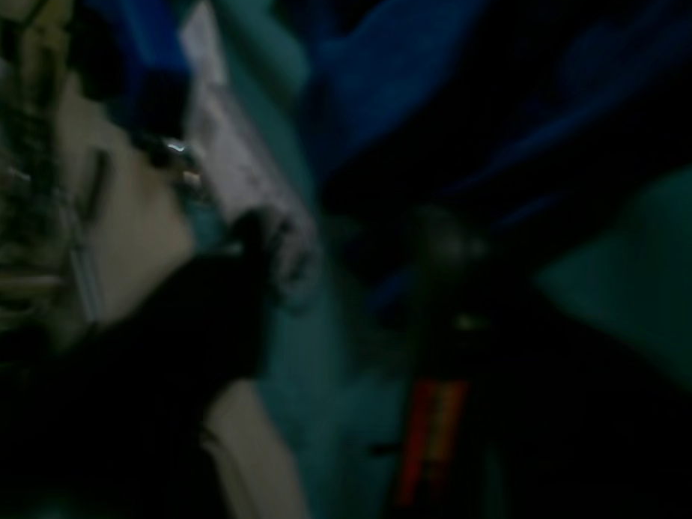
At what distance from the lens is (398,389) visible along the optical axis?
0.182m

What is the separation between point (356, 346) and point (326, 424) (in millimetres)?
62

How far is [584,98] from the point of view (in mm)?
107

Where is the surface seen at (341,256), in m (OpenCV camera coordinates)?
(-0.002, -0.001, 0.195)

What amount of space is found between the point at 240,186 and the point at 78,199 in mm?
459

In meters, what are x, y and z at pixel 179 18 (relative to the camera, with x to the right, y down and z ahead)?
(-0.112, -0.163, 0.277)

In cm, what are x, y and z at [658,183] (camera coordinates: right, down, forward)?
(7.9, -1.9, 10.0)

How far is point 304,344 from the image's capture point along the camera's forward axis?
23.3cm

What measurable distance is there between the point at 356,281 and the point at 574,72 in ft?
0.383

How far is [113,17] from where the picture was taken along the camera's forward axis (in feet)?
0.958

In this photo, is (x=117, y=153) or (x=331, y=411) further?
(x=117, y=153)

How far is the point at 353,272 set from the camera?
0.629ft

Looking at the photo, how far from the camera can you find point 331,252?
0.658ft

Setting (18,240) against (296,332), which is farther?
(18,240)

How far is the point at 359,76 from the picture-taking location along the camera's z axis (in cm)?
12.3

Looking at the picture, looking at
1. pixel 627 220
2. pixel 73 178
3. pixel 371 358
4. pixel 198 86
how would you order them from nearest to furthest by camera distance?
pixel 627 220 < pixel 371 358 < pixel 198 86 < pixel 73 178

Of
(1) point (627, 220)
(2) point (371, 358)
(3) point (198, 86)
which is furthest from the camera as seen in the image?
(3) point (198, 86)

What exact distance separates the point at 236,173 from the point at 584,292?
19.2 centimetres

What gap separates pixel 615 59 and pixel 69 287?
0.756 metres

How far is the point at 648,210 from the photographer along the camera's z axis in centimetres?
10.3

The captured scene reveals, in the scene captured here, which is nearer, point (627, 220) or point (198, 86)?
point (627, 220)

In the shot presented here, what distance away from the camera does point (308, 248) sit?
213mm

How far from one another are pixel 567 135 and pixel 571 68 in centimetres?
1.8
